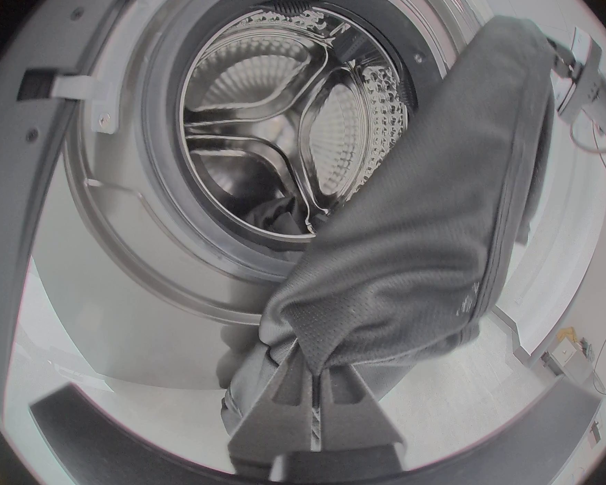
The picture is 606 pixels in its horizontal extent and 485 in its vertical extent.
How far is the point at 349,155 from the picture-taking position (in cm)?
46.5

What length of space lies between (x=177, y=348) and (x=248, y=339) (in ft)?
0.304

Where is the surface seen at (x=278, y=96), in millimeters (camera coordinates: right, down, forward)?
(-56, -307, 310)

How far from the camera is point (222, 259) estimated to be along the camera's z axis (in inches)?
5.89

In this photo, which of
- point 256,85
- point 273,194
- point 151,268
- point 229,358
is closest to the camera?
point 151,268

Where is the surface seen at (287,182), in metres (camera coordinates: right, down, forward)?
(-0.039, -0.147, 0.426)

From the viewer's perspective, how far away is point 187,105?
274 millimetres

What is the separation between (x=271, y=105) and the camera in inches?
12.37

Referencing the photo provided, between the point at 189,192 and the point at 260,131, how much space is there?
29.5cm

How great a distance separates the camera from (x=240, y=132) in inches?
13.05

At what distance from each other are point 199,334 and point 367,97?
0.587 metres

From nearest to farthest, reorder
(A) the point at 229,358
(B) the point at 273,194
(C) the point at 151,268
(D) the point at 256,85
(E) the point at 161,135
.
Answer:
1. (E) the point at 161,135
2. (C) the point at 151,268
3. (A) the point at 229,358
4. (D) the point at 256,85
5. (B) the point at 273,194

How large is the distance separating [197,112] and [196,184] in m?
0.269

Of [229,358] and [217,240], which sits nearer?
[217,240]

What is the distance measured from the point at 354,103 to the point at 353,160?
0.159 metres

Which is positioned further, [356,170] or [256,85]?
[356,170]

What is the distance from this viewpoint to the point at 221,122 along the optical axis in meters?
0.312

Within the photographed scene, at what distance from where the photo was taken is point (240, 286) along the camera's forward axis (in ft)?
0.564

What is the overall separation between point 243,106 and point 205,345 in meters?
0.425

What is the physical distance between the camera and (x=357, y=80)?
0.346 meters

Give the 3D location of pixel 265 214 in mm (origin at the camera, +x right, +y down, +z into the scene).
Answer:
(-59, -45, 281)

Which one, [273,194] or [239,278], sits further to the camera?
[273,194]

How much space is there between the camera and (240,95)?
0.967 ft
